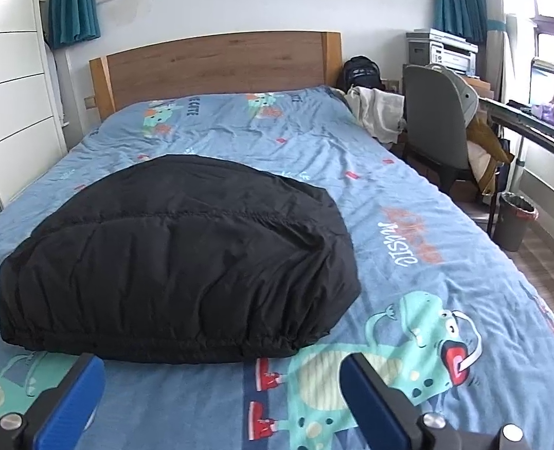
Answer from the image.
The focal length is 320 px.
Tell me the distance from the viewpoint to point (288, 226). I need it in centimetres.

Its depth is about 41.7 centimetres.

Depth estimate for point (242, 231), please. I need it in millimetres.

About 389 millimetres from the camera.

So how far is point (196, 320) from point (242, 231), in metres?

About 0.123 metres, straight-line.

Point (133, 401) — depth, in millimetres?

Maybe 311 millimetres.

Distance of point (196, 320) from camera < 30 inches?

Yes.

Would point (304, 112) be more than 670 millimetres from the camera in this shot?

Yes.

